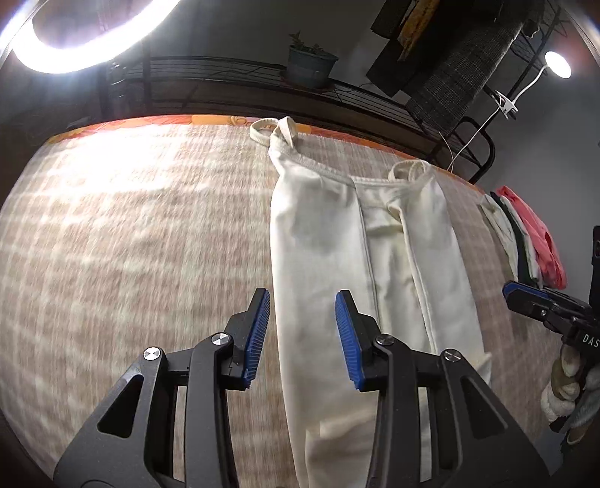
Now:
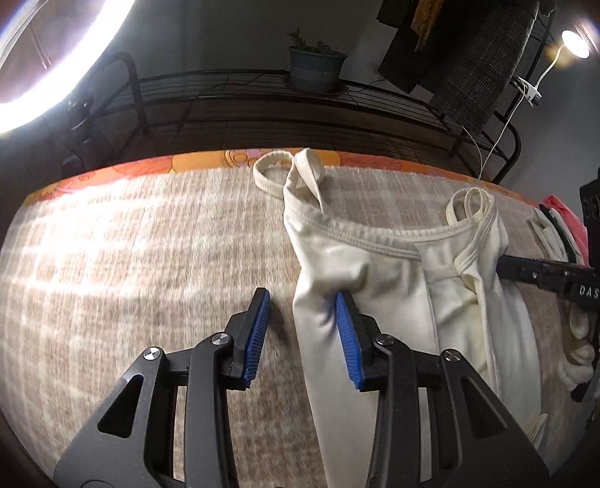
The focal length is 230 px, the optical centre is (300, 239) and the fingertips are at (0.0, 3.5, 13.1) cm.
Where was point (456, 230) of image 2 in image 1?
[392, 183]
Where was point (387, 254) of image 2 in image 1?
[331, 178]
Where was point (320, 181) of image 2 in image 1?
[294, 139]
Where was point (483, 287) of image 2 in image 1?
[406, 218]
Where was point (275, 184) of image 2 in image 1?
[263, 136]
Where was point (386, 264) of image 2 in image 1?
[331, 186]
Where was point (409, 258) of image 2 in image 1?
[347, 184]
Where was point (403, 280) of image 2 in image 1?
[342, 196]
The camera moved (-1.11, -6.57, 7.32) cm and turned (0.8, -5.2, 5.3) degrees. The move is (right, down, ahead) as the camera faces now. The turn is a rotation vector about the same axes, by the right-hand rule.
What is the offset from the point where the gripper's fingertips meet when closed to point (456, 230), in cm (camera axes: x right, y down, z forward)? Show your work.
Match in image 1: (392, 183)
Lens distortion: too large to triangulate
Estimated depth ≈ 17.0 cm
Right of the camera ≈ 13.8 cm
Down from the camera ≈ -0.8 cm
Offset = (right, down, depth) − fingertips = (13.8, -0.8, 17.0) − (0.0, 3.5, 13.1) = (13.8, -4.3, 3.9) cm
Between the fingers? no
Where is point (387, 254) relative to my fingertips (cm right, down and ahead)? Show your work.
Match in image 1: (331, 178)
Lens distortion: small
Corrected for the turn = (331, 178) rotated by (-0.8, 5.2, -5.3) degrees = (347, 177)
Parallax in y = 177 − 254 = -77 px
Pixels from centre = 177 − 239 = -62 px
Depth = (focal length × move down − pixels from centre × move ahead) ÷ parallax = (230 × (-6.57) − (-62) × 7.32) ÷ (-77) = (-1511.1 − (-453.84)) ÷ (-77) = -1057.26 ÷ (-77) = 13.7 cm
Right of the camera ≈ 5.5 cm
Down from the camera ≈ 0.9 cm
Offset = (right, down, depth) − fingertips = (5.5, 0.9, 13.7) − (0.0, 3.5, 13.1) = (5.5, -2.6, 0.6) cm
Between the fingers? no
